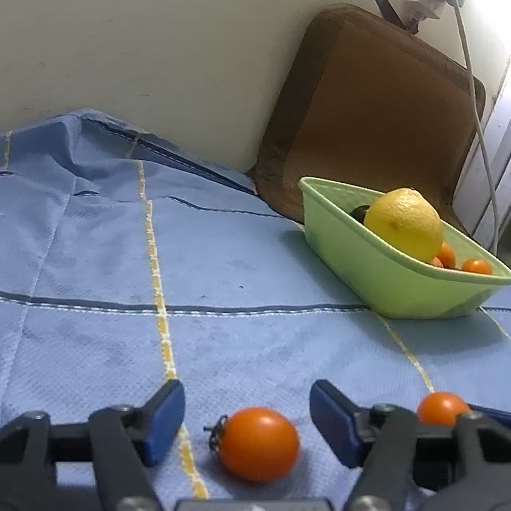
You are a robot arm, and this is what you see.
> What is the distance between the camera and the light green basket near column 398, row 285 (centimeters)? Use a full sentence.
Along the camera's viewing axis, the light green basket near column 398, row 285 is 26.0 centimeters out.
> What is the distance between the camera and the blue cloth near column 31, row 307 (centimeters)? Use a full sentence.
Along the camera's viewing axis, the blue cloth near column 31, row 307 is 18.5 centimeters out.
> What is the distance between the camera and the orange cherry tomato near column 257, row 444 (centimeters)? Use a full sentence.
Along the camera's viewing axis, the orange cherry tomato near column 257, row 444 is 13.6 centimeters out.
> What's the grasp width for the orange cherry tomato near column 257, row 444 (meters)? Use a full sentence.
The span of the orange cherry tomato near column 257, row 444 from edge to edge is 0.030 meters.
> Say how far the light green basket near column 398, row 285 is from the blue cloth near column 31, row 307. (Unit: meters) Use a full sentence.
A straight line from the light green basket near column 398, row 285 to the blue cloth near column 31, row 307 would be 0.229 meters long.
